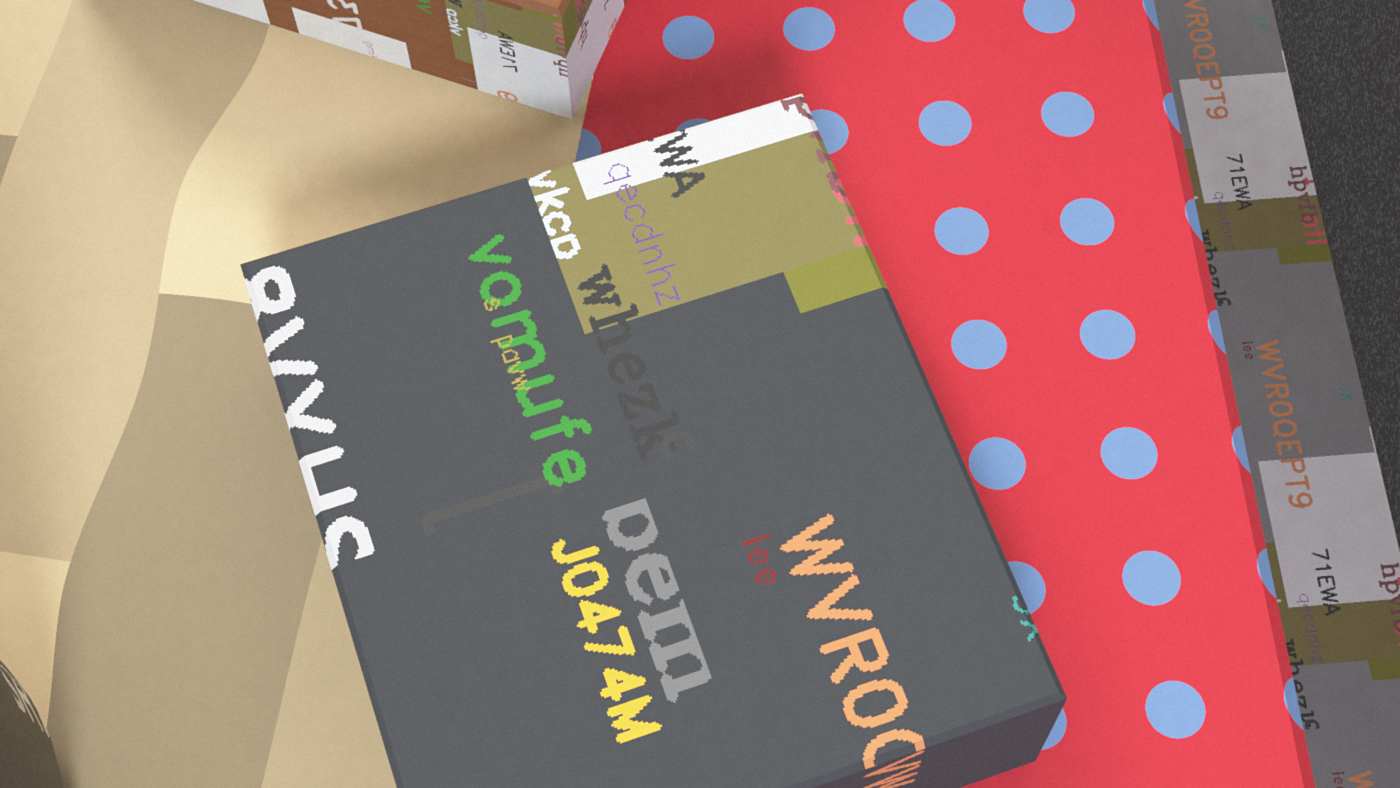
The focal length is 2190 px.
**What distance is the spot at pixel (x=959, y=22) from the camera at? Report lengths in cm. Roughly is fine.**
Approximately 31cm

**Give me the direct distance from the spot at pixel (x=959, y=22) to the box seen at (x=649, y=484). Report lengths in cm. Roughly is fine.**
Approximately 10cm

**What distance separates the spot at pixel (x=350, y=260) from the spot at pixel (x=902, y=504)? Report lengths in cm. Roughly is fine.**
Approximately 7cm

